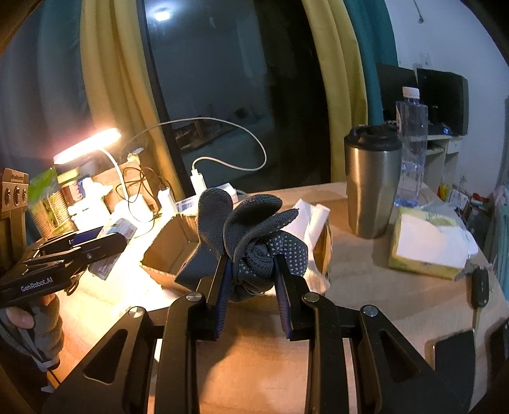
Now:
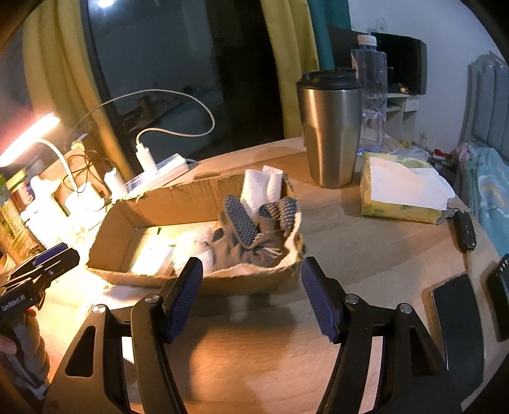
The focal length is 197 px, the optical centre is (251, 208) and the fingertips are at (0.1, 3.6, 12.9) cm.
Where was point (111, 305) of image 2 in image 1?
[150, 307]
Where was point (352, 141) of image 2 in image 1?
[389, 196]
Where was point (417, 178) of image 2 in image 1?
[441, 236]
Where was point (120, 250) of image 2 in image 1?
[172, 256]
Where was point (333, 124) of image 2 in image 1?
[373, 182]
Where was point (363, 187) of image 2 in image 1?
[393, 240]
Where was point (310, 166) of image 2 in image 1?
[349, 216]
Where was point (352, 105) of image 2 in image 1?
[391, 165]
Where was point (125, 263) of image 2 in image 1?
[174, 267]
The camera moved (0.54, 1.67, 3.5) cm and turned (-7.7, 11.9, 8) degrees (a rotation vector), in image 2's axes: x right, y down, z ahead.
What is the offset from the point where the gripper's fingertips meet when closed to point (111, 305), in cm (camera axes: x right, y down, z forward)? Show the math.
Match in image 1: (150, 307)
Lens distortion: too large to triangulate
Estimated depth ≈ 19.5 cm
Right of the camera ≈ -19.3 cm
Down from the camera ≈ 13.3 cm
Offset = (right, down, depth) - fingertips = (-19.3, 13.3, 19.5) - (0.1, 3.6, 12.9) = (-19.4, 9.7, 6.6) cm
Between the fingers? no
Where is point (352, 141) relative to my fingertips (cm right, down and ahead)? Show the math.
Match in image 1: (389, 196)
Lens distortion: too large to triangulate
Estimated depth ≈ 22.5 cm
Right of the camera ≈ 13.6 cm
Down from the camera ≈ -9.0 cm
Offset = (right, down, depth) - fingertips = (13.6, -9.0, 22.5) - (0.1, 3.6, 12.9) = (13.5, -12.6, 9.6) cm
Between the fingers? no
